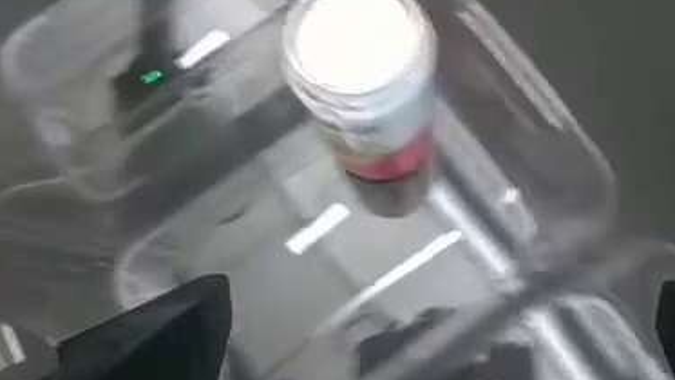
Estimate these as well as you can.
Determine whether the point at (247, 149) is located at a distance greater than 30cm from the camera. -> Yes.
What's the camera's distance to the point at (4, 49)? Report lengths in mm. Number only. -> 420
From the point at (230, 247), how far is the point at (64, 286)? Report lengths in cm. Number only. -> 10.6
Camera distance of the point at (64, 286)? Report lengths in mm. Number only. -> 373
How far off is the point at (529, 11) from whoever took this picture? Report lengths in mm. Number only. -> 367
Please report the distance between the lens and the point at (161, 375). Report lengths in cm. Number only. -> 8.3
